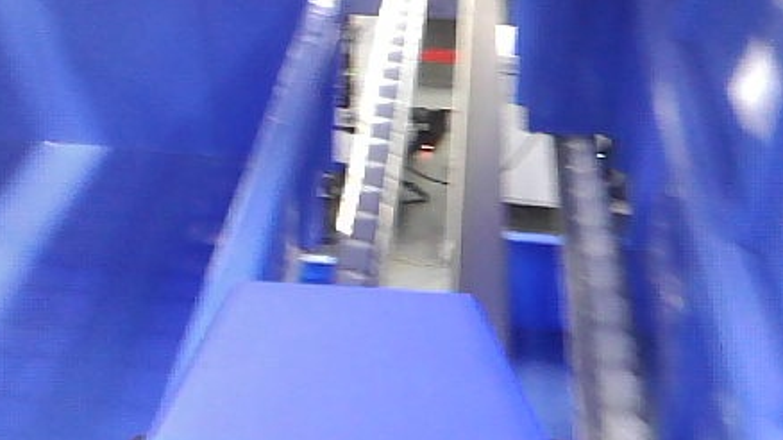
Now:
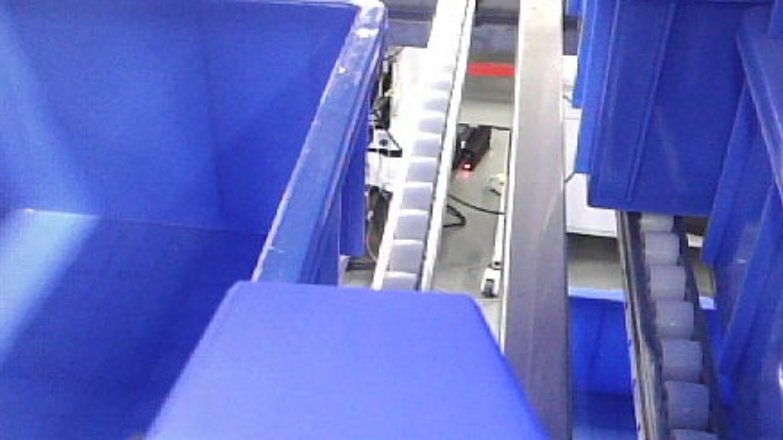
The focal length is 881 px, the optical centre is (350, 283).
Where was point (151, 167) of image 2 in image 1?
[154, 102]
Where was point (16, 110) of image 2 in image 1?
[39, 55]
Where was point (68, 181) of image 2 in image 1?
[83, 118]
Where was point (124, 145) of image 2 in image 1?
[131, 84]
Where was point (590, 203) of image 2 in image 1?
[524, 128]
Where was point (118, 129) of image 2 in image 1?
[127, 70]
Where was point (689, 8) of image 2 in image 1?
out of view
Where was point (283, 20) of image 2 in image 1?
out of view
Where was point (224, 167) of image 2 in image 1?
[217, 100]
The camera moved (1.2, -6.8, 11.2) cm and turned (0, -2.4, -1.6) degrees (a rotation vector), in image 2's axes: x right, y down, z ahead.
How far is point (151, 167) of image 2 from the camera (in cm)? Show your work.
In image 1: (154, 102)
Lens distortion: small
With the camera's turn undone = (154, 102) rotated by (0, 2.4, 1.6) degrees = (197, 99)
Disparity in y = 99 - 167 = -68 px
Pixels from centre = 99 - 283 = -184 px
Depth = (focal length * move down - pixels from centre * move ahead) / disparity = (881 * (-6.8) - (-184) * 11.2) / (-68) = (-5990.8 - (-2060.8)) / (-68) = -3930 / (-68) = 57.8 cm
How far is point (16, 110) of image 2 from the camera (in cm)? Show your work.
In image 1: (39, 55)
Lens distortion: small
With the camera's turn undone = (39, 55) rotated by (0, 2.4, 1.6) degrees = (86, 50)
Disparity in x = 86 - 16 = 70 px
Pixels from centre = 86 - 350 = -264 px
Depth = (focal length * move right - pixels from centre * move ahead) / disparity = (881 * 1.2 - (-264) * 11.2) / 70 = (1057.2 - (-2956.8)) / 70 = 4014 / 70 = 57.3 cm
